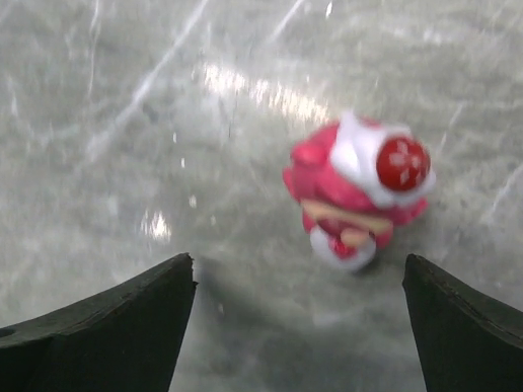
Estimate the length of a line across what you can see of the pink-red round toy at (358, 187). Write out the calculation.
Physical size ≈ 3.5 cm
Edge pixels: (310, 136), (395, 226)
Size in pixels = √((395 − 310)² + (226 − 136)²) = 124 px
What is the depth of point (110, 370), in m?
0.09
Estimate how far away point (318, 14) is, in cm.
14.9
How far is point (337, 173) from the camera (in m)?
0.10
